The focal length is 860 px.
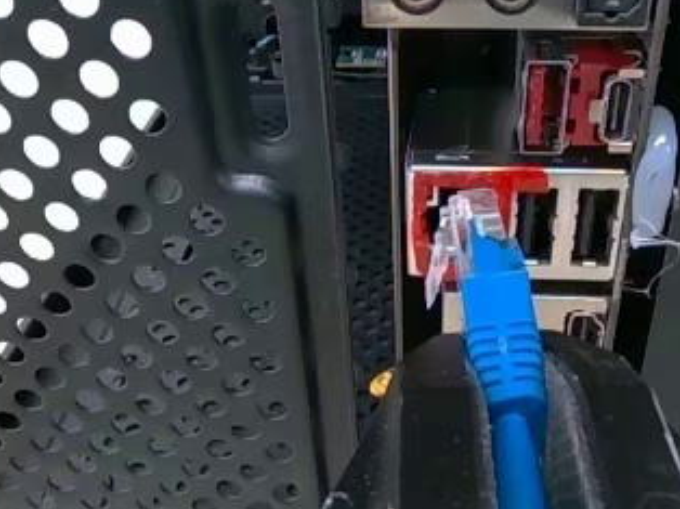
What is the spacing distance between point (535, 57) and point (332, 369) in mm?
58

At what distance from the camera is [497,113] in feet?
0.400

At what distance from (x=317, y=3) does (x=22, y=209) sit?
5.1 cm

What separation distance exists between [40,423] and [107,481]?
1.7 centimetres

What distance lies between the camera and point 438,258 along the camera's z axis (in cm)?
12.3

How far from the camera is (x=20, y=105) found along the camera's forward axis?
0.115 metres

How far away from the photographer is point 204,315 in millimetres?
132

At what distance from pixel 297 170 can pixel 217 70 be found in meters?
0.017

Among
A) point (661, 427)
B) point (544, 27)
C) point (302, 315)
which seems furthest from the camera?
point (302, 315)

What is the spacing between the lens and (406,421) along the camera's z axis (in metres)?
0.071

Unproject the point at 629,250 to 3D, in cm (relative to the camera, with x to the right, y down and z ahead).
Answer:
(4.3, -0.1, 12.5)

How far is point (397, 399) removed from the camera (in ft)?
0.246

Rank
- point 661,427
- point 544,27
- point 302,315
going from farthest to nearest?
1. point 302,315
2. point 544,27
3. point 661,427

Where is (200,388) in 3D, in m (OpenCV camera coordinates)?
(-0.022, 0.022, 0.141)

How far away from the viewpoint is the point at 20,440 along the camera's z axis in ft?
0.497

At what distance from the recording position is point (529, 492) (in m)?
0.075

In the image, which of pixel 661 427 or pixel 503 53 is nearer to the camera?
pixel 661 427

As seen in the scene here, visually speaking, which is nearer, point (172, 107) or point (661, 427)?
point (661, 427)

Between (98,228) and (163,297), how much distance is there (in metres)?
0.014

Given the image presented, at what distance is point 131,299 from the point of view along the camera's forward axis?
5.28 inches

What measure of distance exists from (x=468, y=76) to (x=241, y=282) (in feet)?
0.146

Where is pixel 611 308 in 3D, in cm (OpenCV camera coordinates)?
(4.2, 0.8, 12.9)

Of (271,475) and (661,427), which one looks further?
(271,475)
